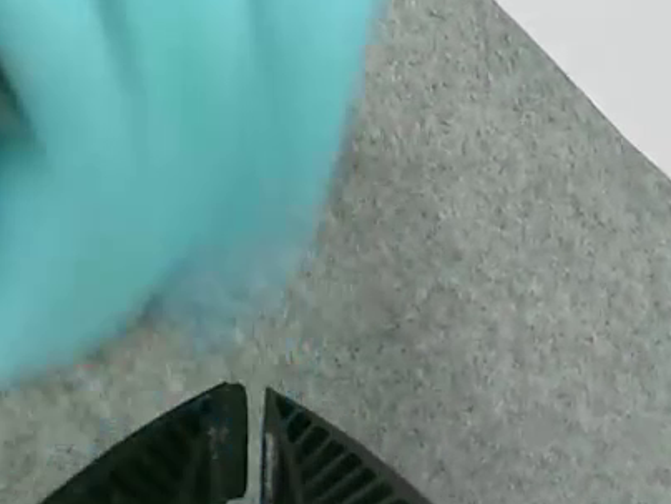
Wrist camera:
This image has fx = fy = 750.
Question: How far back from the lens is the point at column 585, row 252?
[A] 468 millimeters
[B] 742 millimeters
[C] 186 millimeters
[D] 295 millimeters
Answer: A

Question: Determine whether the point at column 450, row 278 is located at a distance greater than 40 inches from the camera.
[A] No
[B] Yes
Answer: A

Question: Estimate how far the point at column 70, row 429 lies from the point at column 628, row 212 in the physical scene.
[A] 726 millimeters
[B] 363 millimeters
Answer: B

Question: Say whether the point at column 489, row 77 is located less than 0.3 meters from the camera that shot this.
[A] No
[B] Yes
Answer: A

